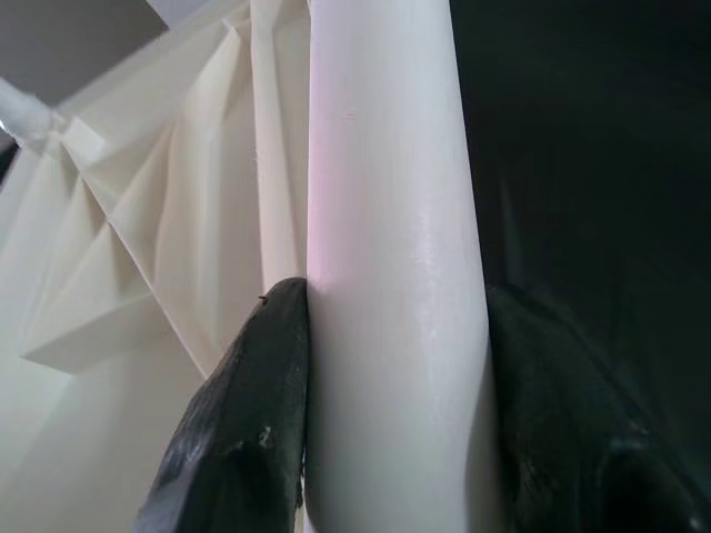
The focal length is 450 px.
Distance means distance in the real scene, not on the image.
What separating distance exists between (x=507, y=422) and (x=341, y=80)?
7.4 cm

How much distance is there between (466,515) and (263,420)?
0.03m

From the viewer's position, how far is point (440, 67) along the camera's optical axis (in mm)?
97

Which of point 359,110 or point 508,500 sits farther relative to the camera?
point 359,110

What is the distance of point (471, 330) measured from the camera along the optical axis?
2.96 inches

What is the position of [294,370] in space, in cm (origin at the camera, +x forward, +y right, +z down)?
(7.1, -0.9, 1.7)

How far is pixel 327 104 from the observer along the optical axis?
97mm

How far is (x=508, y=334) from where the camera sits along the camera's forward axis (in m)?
0.07

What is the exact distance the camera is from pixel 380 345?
7.3 centimetres

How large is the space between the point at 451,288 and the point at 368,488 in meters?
0.03

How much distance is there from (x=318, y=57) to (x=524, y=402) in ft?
0.27

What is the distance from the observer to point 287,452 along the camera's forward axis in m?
0.06

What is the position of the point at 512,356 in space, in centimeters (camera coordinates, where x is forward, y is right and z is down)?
(7.0, 2.5, 1.5)

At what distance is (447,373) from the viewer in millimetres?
71

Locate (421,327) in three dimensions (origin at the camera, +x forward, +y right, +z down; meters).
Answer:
(0.073, 0.011, 0.011)

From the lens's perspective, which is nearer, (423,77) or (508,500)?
(508,500)

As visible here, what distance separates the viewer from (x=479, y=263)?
8.6cm

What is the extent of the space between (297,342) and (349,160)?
1.45 inches

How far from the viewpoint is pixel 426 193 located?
0.08 meters
